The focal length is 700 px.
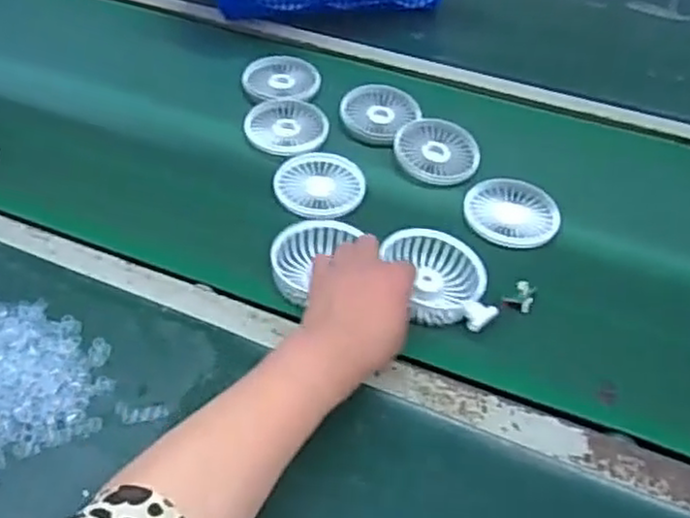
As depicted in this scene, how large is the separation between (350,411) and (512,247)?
0.234 meters

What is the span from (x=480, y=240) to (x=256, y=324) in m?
0.227

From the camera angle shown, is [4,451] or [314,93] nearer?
[4,451]

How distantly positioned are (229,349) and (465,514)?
215mm

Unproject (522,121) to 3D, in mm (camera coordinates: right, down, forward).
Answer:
(195, -151, 786)

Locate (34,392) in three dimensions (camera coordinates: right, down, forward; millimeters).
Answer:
(-229, 98, 509)

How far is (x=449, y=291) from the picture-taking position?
605 mm

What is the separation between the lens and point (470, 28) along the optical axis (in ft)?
3.117

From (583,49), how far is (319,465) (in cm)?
67.3

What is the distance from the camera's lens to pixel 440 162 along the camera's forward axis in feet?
2.417

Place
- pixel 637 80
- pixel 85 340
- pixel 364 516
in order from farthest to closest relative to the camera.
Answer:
pixel 637 80 → pixel 85 340 → pixel 364 516

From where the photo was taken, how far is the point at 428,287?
2.002ft

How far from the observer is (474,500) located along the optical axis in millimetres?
493

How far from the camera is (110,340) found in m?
0.550

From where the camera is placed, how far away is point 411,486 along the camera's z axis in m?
0.498

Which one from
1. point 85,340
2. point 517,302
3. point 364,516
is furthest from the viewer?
point 517,302

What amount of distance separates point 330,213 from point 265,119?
156mm

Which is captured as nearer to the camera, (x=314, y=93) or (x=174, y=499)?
(x=174, y=499)

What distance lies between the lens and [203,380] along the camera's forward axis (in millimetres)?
542

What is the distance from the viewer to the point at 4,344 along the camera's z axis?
1.745 feet

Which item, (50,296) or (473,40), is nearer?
(50,296)

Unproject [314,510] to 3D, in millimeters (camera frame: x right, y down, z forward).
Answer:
(-21, 170, 478)

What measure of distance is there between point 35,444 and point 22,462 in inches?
0.54
